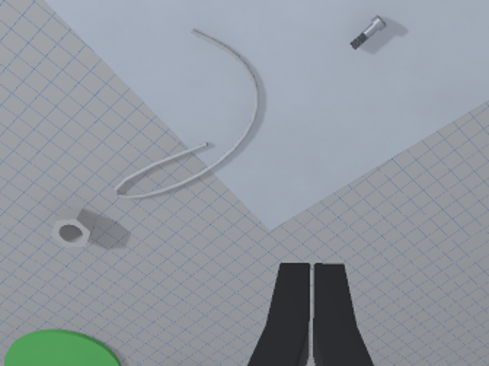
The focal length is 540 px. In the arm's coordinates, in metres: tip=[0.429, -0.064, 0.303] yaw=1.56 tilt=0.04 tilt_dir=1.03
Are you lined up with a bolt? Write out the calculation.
Bolt: pixel (368, 32)
Where the gripper would land: (303, 20)
Gap right in the image ~ 0.041 m
Gap up in the image ~ -0.006 m
Image right, in the arm's axes = (cos(yaw), sin(yaw)) = (cos(1.56), sin(1.56)) = (0.011, 1.000)
Image up, in the arm's axes = (-sin(yaw), cos(yaw)) = (-1.000, 0.011)
Move = gap right * image right + gap up * image up = 0.041 * (0.011, 1.000) + (-0.006) * (-1.000, 0.011) = (0.006, 0.041) m
Target = tip + move = (0.429, -0.064) + (0.006, 0.041) = (0.435, -0.023) m
Length of the move = sqrt(0.006**2 + 0.041**2) = 0.041 m
Lined up (within 0.02 m)? 0.041 >= 0.02, so no
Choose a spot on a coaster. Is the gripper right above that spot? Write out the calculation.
Coaster: pixel (61, 362)
Where the gripper would land: (303, 20)
Gap right in the image ~ -0.213 m
Gap up in the image ~ -0.312 m
Image right, in the arm's axes = (cos(yaw), sin(yaw)) = (cos(1.56), sin(1.56)) = (0.011, 1.000)
Image up, in the arm's axes = (-sin(yaw), cos(yaw)) = (-1.000, 0.011)
Move = gap right * image right + gap up * image up = -0.213 * (0.011, 1.000) + (-0.312) * (-1.000, 0.011) = (0.310, -0.216) m
Target = tip + move = (0.429, -0.064) + (0.310, -0.216) = (0.739, -0.280) m
Length of the move = sqrt(0.310**2 + (-0.216)**2) = 0.378 m
Lined up (within 0.02 m)? 0.378 >= 0.02, so no
